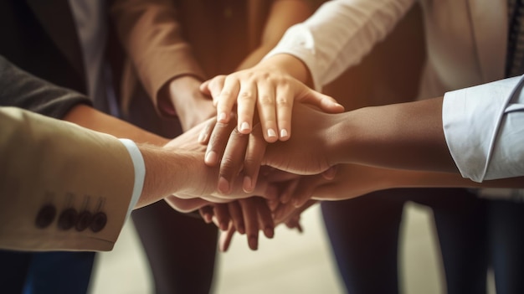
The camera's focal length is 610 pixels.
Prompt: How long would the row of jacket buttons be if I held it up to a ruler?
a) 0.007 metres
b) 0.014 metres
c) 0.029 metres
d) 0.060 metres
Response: d) 0.060 metres

